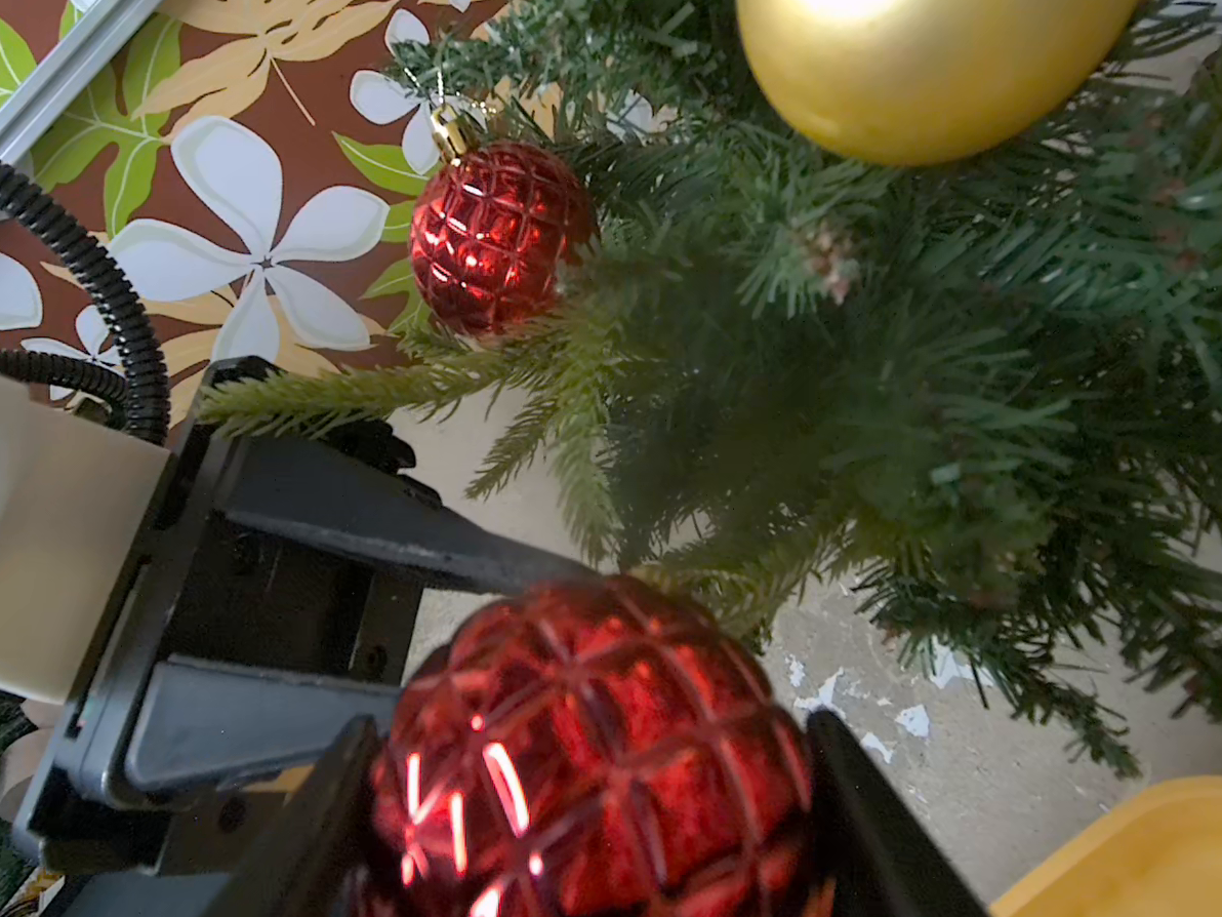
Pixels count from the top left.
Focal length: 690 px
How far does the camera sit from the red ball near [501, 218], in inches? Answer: 7.1 inches
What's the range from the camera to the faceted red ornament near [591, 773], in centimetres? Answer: 6.7 centimetres
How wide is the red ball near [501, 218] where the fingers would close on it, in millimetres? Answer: 52 millimetres
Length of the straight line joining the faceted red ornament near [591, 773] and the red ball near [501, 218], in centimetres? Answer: 13.7 centimetres
